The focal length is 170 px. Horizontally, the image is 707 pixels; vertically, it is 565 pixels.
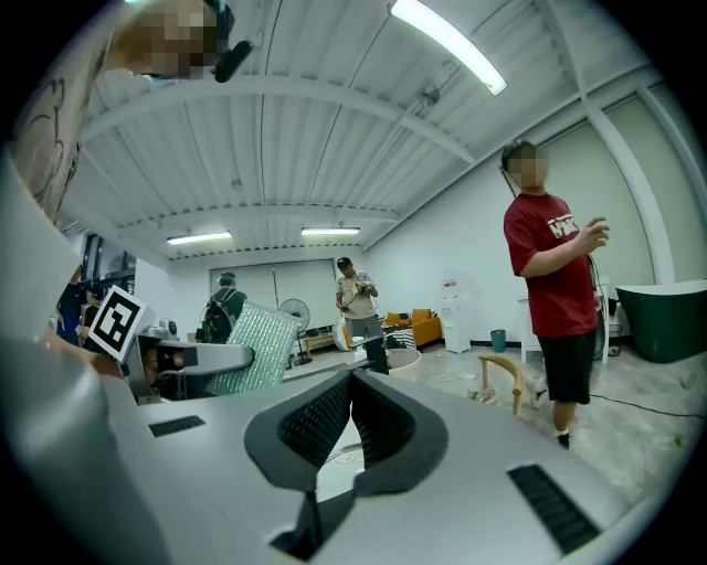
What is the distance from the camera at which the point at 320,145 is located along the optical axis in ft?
5.11

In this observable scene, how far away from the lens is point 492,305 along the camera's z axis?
204.9 cm

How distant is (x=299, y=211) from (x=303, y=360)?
299.6 cm

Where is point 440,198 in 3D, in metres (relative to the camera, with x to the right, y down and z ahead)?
(1.551, -1.640, 2.616)

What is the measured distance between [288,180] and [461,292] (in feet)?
10.08

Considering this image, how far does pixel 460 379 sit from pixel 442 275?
1.57 m

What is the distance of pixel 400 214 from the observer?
3349 millimetres

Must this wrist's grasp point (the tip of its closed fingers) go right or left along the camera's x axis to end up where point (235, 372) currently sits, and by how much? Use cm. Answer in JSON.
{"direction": "left", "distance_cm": 13.0}

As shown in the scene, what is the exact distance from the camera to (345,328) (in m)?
3.81

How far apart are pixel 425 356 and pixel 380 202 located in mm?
2876

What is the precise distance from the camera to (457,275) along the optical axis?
7.970 ft

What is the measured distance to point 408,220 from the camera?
11.122ft

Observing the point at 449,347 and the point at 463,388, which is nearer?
the point at 463,388

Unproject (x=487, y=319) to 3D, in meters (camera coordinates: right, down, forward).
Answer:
(2.017, 0.479, 2.113)

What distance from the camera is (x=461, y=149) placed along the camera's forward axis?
5.145 feet

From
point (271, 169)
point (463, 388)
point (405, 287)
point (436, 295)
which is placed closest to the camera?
point (463, 388)

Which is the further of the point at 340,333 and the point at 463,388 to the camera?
the point at 340,333

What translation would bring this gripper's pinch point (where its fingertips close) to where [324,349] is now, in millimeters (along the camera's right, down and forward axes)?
(-804, 1569, 4096)

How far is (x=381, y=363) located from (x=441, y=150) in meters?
2.79

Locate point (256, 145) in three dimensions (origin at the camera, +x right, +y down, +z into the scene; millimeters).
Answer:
(-1061, -1550, 1310)

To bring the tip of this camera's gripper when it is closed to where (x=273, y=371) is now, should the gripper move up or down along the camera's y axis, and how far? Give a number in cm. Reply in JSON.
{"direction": "down", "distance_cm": 4.9}

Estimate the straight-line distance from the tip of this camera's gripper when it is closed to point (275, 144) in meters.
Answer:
2.25

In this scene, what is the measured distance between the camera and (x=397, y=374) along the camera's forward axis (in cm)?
128.9

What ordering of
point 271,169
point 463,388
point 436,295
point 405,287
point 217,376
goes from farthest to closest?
point 405,287 > point 436,295 > point 271,169 > point 463,388 > point 217,376

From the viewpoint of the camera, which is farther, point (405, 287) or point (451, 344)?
point (405, 287)

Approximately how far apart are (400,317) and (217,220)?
13.269 feet

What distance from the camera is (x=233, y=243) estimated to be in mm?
3210
